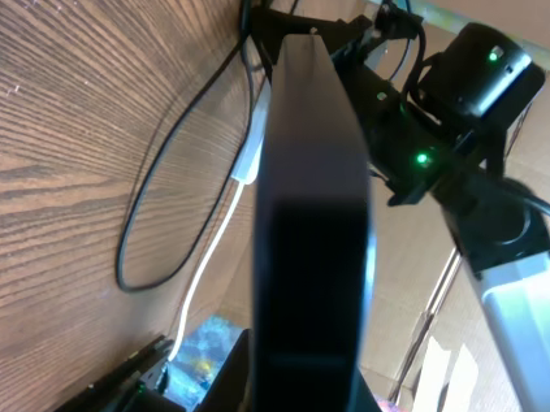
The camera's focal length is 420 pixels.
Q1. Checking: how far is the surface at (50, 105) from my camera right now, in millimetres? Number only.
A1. 193

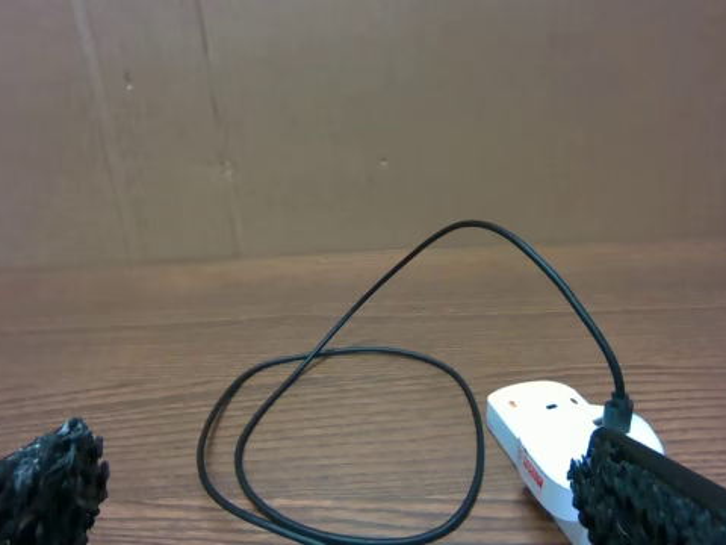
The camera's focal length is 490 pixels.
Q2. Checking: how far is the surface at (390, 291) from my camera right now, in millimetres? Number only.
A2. 537

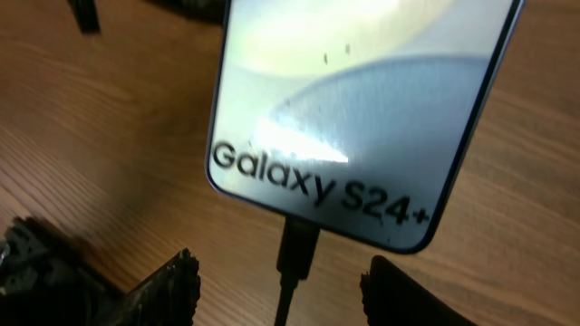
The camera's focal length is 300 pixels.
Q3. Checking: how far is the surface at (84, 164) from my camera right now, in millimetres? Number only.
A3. 379

